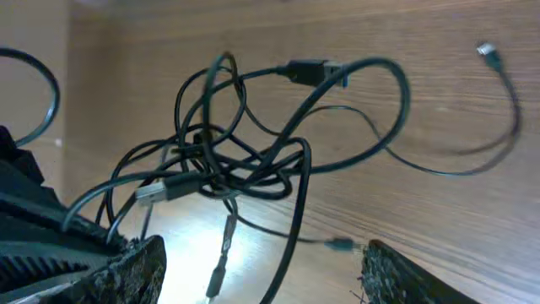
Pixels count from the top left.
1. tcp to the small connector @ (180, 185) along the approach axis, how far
2.1 in forward.
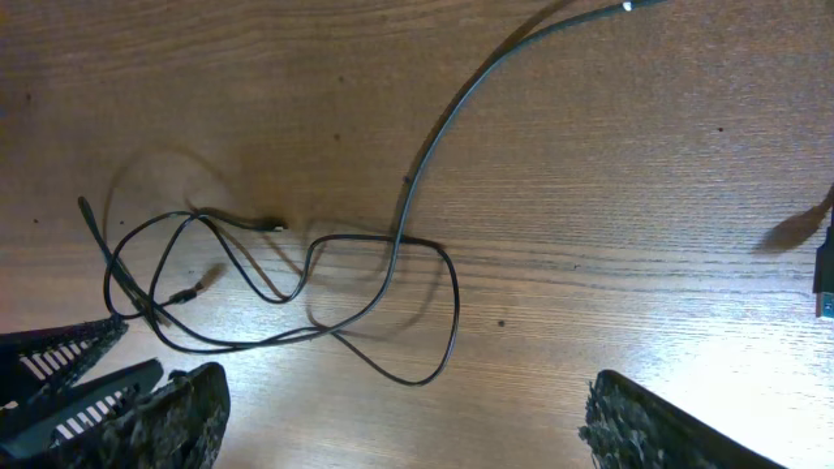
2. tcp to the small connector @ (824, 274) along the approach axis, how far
5.1 in forward.
